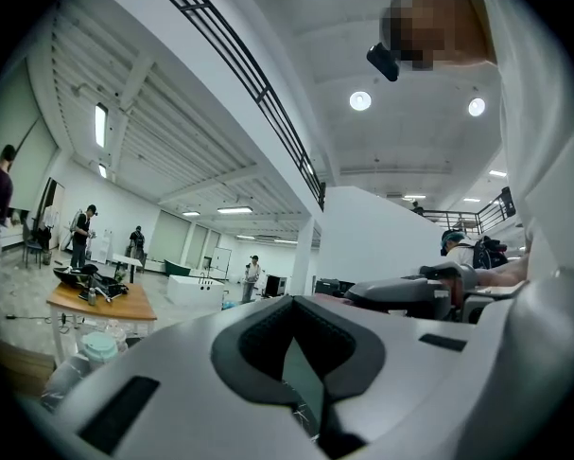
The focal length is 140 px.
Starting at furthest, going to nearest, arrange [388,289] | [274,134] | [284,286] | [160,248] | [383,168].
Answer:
[383,168], [160,248], [284,286], [274,134], [388,289]

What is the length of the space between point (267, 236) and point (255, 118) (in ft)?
16.457

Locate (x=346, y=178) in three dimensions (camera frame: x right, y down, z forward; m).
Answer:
(3.105, -2.704, 6.865)

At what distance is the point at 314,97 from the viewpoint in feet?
9.970

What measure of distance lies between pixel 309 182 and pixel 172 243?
5.868m

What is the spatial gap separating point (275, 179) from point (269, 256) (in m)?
4.692

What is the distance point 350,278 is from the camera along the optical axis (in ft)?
10.713

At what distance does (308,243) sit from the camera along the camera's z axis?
3.053 meters

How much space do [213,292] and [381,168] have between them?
832.2cm

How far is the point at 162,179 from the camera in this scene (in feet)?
9.912

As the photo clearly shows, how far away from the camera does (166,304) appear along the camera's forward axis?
2.657 m

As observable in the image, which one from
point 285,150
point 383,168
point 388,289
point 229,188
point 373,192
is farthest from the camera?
point 373,192

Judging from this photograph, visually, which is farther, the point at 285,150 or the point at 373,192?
the point at 373,192

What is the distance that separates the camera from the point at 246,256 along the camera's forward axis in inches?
263.29

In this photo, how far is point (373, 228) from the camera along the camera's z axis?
337.7cm

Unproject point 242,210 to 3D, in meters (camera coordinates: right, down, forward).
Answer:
(-1.067, -0.464, 3.336)

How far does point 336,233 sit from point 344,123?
3839 millimetres

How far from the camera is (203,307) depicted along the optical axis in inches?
131.25

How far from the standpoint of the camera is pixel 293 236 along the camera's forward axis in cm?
578.5

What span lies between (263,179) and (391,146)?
5408mm

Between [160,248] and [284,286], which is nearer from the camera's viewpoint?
[284,286]

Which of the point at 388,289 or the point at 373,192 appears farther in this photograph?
the point at 373,192

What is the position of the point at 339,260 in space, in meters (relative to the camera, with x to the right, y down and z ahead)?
(1.358, 0.797, 3.495)
